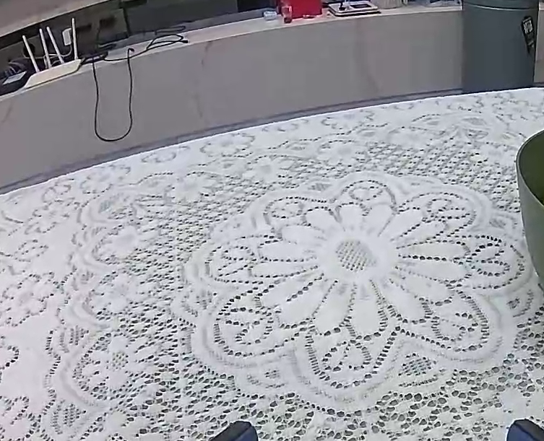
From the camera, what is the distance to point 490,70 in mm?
1623

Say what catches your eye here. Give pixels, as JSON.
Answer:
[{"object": "lace tablecloth", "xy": [206, 283]}]

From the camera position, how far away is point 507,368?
0.271 metres

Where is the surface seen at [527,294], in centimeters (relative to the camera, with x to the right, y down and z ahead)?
(16.4, 4.5, 31.8)

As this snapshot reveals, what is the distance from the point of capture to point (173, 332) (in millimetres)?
350

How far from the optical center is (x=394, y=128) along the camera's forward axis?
0.574 meters

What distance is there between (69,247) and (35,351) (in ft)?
0.441

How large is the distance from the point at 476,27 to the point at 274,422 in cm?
163.8

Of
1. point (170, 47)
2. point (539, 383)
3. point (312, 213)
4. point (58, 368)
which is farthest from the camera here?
point (170, 47)

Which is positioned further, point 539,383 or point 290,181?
point 290,181

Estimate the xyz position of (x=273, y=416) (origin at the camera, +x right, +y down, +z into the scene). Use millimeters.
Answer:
(-1, 103, 275)

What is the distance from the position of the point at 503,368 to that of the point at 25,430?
29.1cm

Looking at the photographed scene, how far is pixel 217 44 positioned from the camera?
5.539 feet

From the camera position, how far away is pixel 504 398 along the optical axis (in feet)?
0.831

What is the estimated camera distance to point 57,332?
1.200 ft

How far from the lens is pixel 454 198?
1.422ft

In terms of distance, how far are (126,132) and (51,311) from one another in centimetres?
146.6

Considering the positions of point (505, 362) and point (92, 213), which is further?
point (92, 213)
